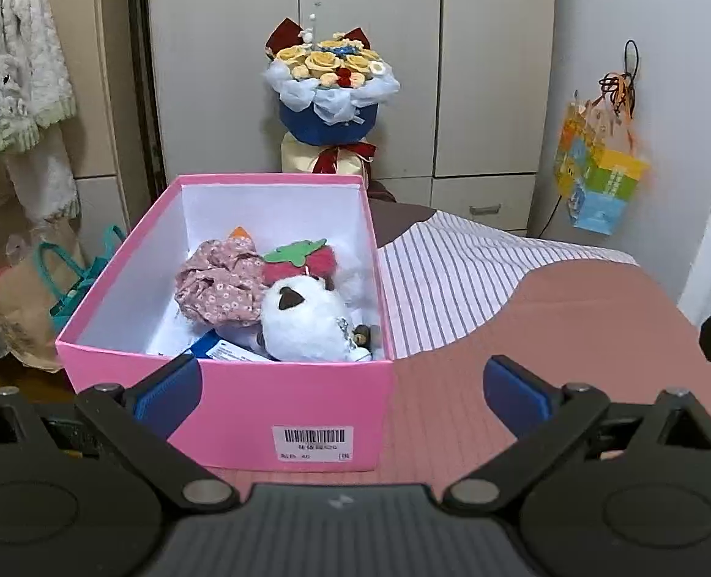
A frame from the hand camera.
Estimate how far from the lens the spot at (517, 164) is. Use cm.

122.5 cm.

Estimate how far from the lens the spot at (425, 95) is. Use cm.

106.6 cm.

Estimate how far from the lens the spot at (295, 452) is. Use cm.

28.1 cm.

